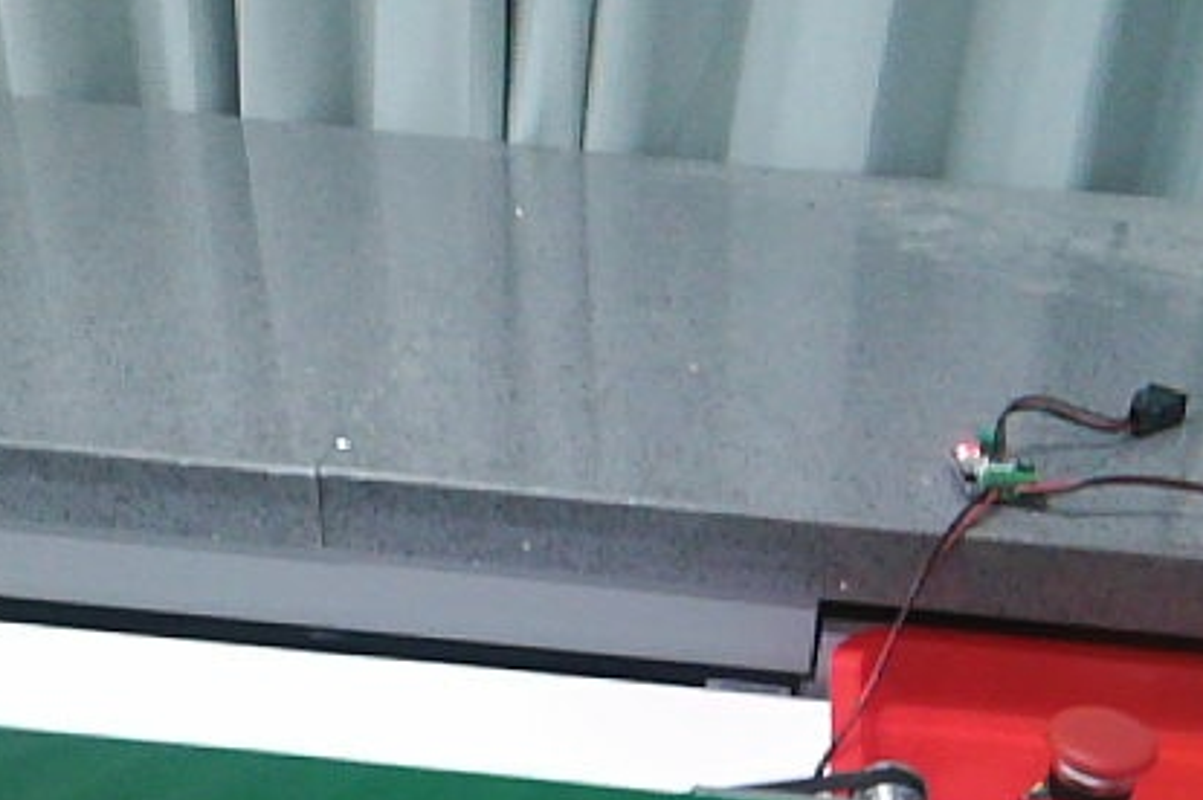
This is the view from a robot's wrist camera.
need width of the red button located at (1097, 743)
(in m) 0.036 meters
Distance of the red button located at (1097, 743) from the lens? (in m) 0.490 meters
